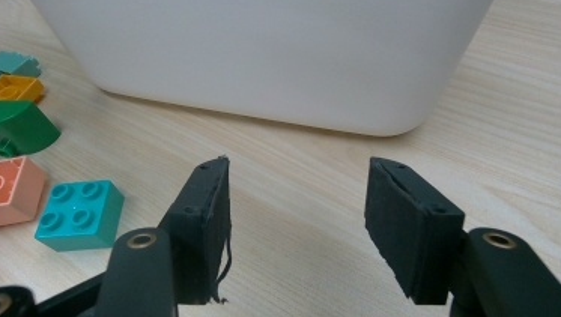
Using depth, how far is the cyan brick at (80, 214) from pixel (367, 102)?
The distance is about 15.7 cm.

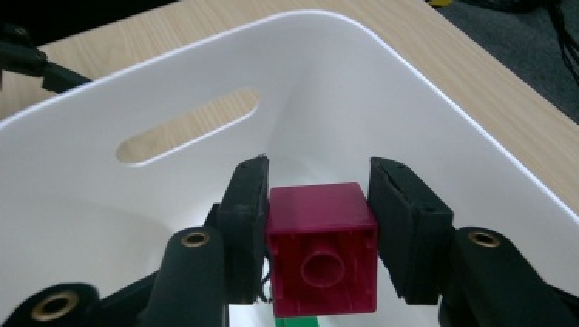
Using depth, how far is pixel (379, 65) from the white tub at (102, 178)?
The distance is about 15.2 cm.

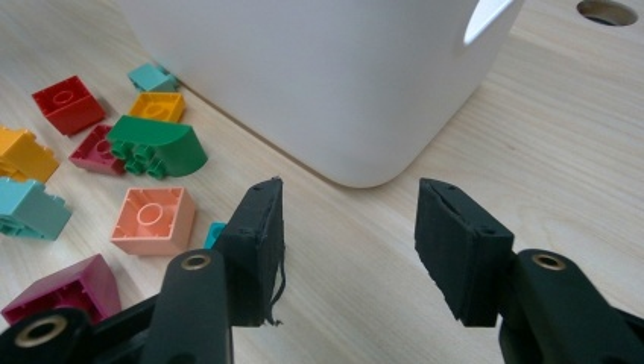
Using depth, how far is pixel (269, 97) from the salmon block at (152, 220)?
The distance is about 9.1 cm.

